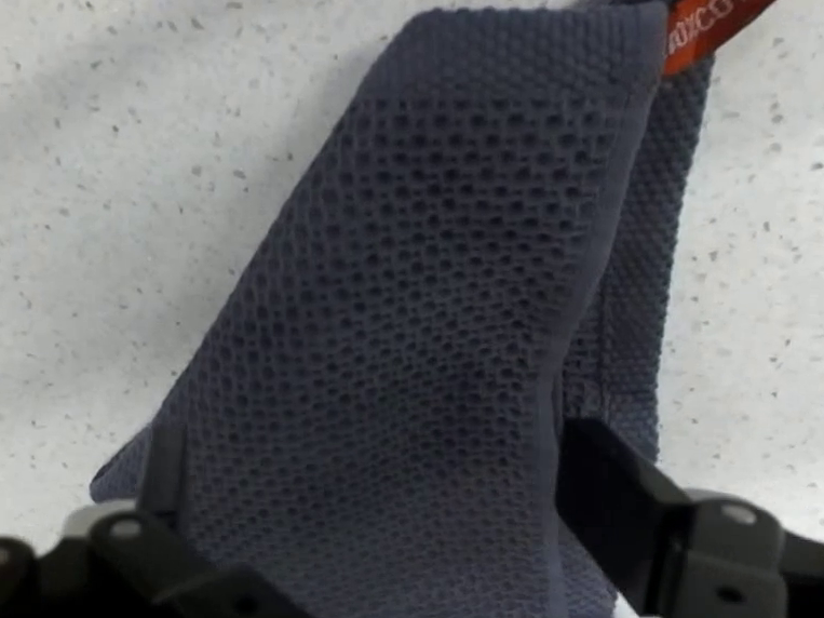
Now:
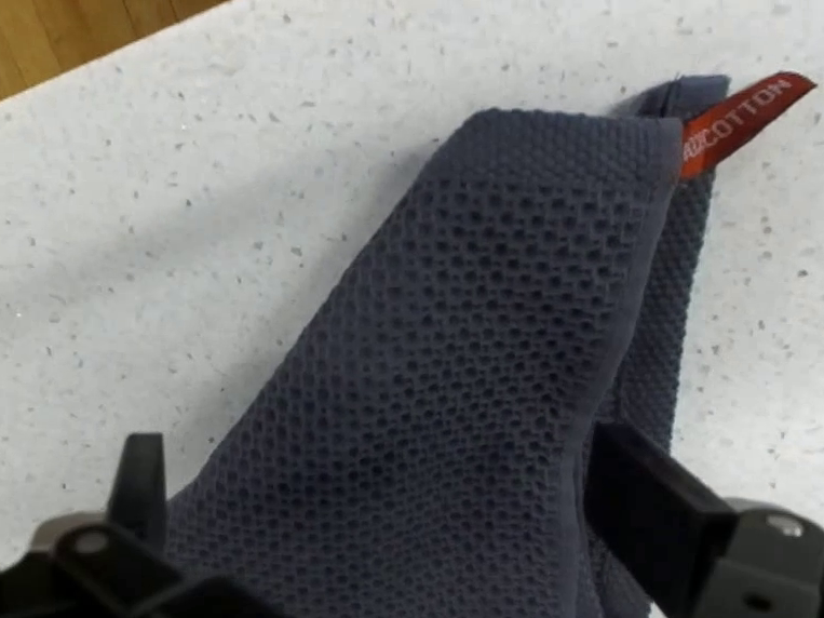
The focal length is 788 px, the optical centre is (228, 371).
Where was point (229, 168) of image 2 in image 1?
[153, 86]
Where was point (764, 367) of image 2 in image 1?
[768, 272]
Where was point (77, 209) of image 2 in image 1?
out of view
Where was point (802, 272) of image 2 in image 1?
[817, 165]
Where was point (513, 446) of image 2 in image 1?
[483, 374]
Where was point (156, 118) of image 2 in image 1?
[64, 34]
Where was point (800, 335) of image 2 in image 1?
[812, 235]
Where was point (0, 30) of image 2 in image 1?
out of view
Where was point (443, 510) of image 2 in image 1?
[405, 449]
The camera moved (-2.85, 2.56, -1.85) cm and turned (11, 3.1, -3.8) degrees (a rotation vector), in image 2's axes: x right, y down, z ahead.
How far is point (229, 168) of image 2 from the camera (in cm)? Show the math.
Same point in image 1: (153, 86)
Lens distortion: small
Without the rotation = (153, 86) rotated by (-11, -3.1, 3.8) degrees = (128, 241)
Disparity in x = 128 - 229 = -101 px
Pixels from centre = 128 - 228 = -100 px
Depth = (focal length * move right - pixels from centre * move ahead) / disparity = (788 * (-2.85) - (-100) * (-1.85)) / (-101) = (-2245.8 - 185) / (-101) = -2430.8 / (-101) = 24.1 cm
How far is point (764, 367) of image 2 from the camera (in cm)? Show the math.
Same point in image 1: (768, 272)
Lens distortion: small
Without the rotation = (768, 272) rotated by (-11, -3.1, 3.8) degrees = (707, 458)
Disparity in y = 458 - 367 = 91 px
Pixels from centre = 458 - 371 = 87 px
Depth = (focal length * move down - pixels from centre * move ahead) / disparity = (788 * 2.56 - 87 * (-1.85)) / 91 = (2017.28 - (-160.95)) / 91 = 2178.23 / 91 = 23.9 cm
